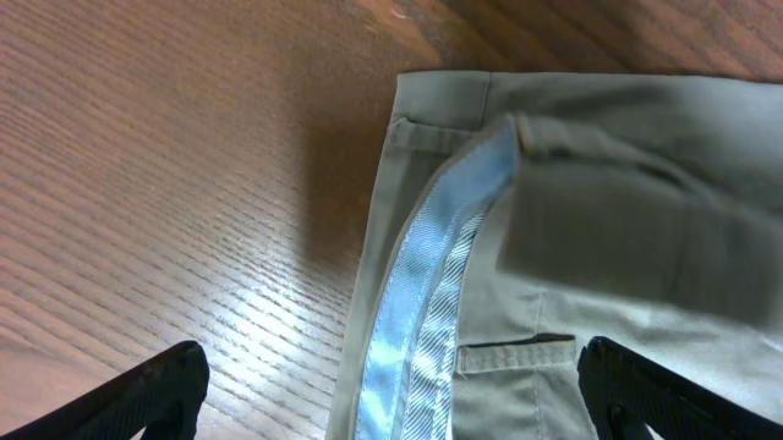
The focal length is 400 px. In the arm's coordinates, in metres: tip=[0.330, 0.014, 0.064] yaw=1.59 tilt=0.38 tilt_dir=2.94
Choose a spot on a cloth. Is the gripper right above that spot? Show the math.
Cloth: at (627, 245)
Going straight down, the gripper lands at: (376, 284)
Error right in the picture ≈ 0.111 m
Error up in the picture ≈ 0.018 m
Picture right, in the arm's axes = (cos(yaw), sin(yaw)) = (cos(1.59), sin(1.59)) = (-0.019, 1.000)
Picture up, in the arm's axes = (-sin(yaw), cos(yaw)) = (-1.000, -0.019)
Move = error right * picture right + error up * picture up = 0.111 * (-0.019, 1.000) + 0.018 * (-1.000, -0.019) = (-0.020, 0.111) m
Goal = tip + move = (0.330, 0.014) + (-0.020, 0.111) = (0.310, 0.125) m
Length of the move = sqrt((-0.020)^2 + 0.111^2) = 0.113 m
Lined up (within 0.02 m)? 0.113 >= 0.02, so no
